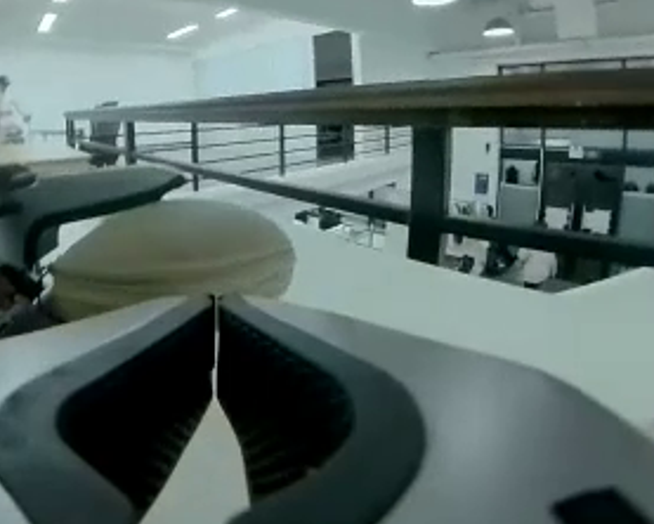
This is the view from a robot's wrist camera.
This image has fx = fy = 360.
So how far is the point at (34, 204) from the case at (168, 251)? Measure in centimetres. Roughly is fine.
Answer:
Roughly 8 cm
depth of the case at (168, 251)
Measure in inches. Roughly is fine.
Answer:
Roughly 6 in
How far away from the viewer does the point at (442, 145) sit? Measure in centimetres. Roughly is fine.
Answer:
Roughly 59 cm
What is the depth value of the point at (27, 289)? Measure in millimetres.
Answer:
Roughly 157 mm
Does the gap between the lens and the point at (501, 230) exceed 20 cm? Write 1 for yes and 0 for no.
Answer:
1
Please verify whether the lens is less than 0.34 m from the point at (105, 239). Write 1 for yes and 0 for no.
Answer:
1
